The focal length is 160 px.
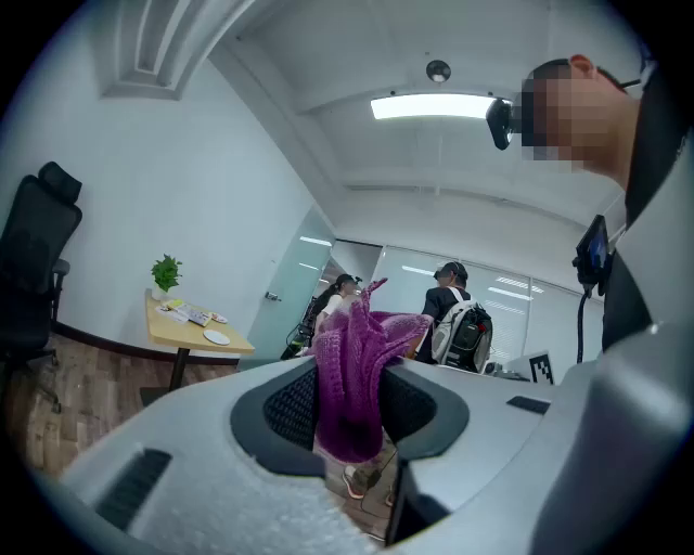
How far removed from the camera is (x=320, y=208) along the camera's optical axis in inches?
94.50

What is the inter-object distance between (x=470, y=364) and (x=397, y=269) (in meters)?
1.664

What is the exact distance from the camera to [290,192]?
1.871 m

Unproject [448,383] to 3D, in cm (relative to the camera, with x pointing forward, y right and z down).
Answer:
(5.5, 4.3, 4.6)

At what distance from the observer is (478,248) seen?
6.517 feet

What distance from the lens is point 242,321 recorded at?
1661 mm

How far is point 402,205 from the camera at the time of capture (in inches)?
103.52

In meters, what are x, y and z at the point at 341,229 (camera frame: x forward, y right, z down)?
(2.899, -0.123, -0.838)

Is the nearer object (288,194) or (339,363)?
(339,363)

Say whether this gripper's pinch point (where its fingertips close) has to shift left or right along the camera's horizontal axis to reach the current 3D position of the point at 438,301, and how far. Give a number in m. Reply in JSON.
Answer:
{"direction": "right", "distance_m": 0.568}

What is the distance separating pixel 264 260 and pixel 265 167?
1061 mm

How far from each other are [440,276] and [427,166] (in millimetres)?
1970

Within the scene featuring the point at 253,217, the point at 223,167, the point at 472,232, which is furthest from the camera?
the point at 472,232

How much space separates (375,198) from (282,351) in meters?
3.102

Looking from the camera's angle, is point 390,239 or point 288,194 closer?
point 288,194

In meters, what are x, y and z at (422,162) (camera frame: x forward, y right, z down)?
(2.039, 1.117, -1.702)

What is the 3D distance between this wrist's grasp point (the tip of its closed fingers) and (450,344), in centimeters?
92.1

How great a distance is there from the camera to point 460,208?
2.246 m

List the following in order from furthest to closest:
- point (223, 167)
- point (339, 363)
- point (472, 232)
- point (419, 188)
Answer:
point (419, 188), point (472, 232), point (223, 167), point (339, 363)

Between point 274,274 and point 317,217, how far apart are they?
1070 millimetres

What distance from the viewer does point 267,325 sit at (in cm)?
198.0

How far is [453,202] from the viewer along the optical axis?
2318mm

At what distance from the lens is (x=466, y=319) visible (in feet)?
2.661

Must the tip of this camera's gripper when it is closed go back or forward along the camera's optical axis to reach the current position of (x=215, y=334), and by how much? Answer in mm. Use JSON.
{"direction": "forward", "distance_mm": 658}

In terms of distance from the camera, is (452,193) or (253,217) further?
(452,193)

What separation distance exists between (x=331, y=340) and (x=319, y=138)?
298.2 centimetres

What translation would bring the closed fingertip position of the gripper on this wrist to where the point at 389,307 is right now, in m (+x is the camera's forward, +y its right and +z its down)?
(2.105, 0.578, 0.395)
